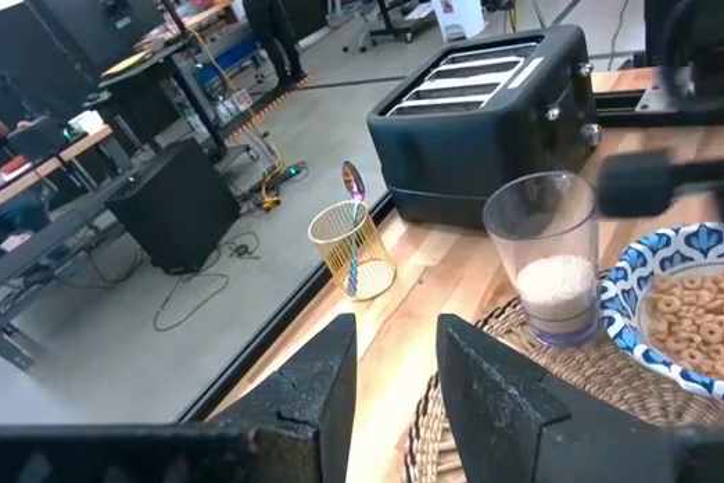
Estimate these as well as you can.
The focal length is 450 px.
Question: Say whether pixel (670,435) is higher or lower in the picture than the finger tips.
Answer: lower

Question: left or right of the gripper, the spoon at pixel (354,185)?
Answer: left

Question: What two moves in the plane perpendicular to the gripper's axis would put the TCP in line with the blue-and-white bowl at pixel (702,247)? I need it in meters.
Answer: right: 0.299 / down: 0.075

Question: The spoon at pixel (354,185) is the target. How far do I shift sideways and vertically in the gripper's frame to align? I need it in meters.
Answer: left: 0.014 / down: 0.052

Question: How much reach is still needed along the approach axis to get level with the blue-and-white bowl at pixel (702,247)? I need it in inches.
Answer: 11.1

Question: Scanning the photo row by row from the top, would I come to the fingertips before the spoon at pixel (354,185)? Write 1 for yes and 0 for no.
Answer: 0

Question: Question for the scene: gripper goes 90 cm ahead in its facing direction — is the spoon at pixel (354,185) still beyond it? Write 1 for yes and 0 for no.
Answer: 0

